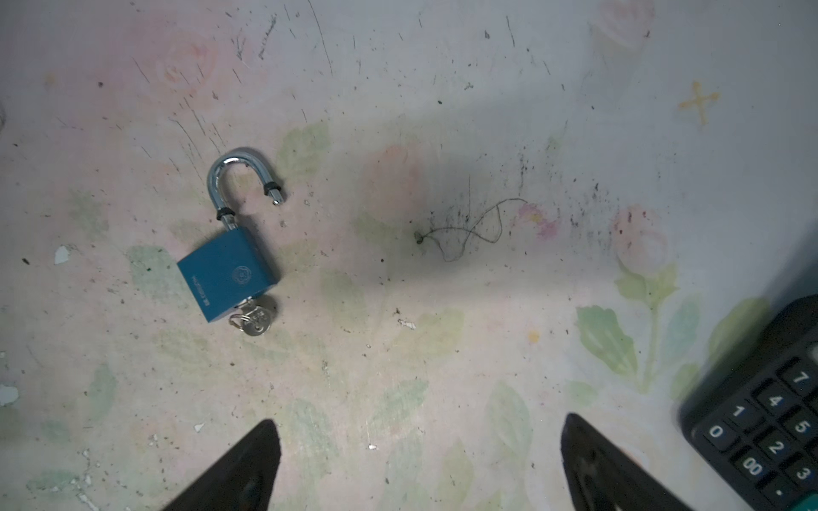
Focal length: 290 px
**lateral offset of the calculator from the gripper fingers?
a) right: 20 centimeters b) left: 20 centimeters**
a)

**Say how the jaws should travel, in their own frame, to arrive at the padlock.
a) left: 11 centimeters; up: 1 centimeter; forward: 9 centimeters b) right: 11 centimeters; up: 1 centimeter; forward: 9 centimeters**
a)

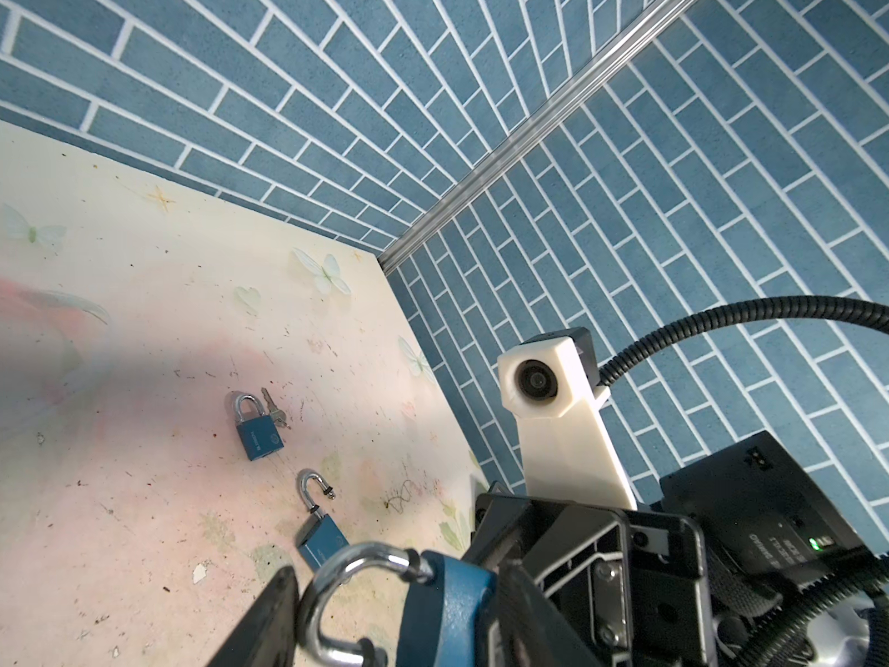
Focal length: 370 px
**lateral offset of the padlock at 258,432 from the gripper fingers?
a) left: 13 centimeters b) right: 13 centimeters**
a)

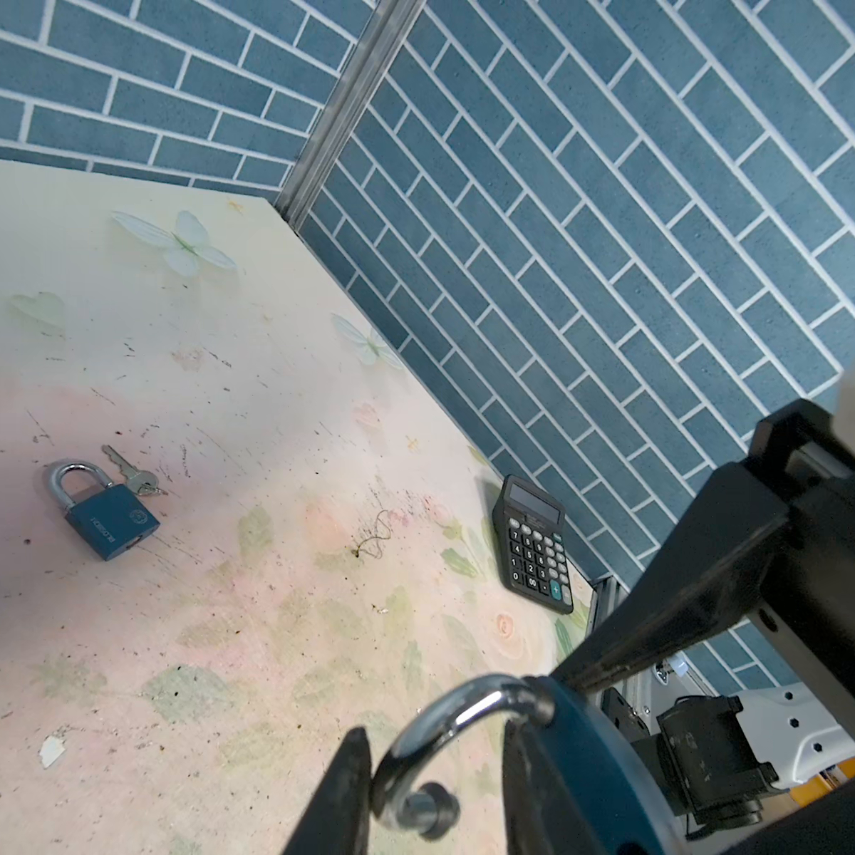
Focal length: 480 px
**lateral offset of the small blue padlock at 109,518 from the gripper fingers?
a) left: 20 centimeters b) right: 20 centimeters**
a)

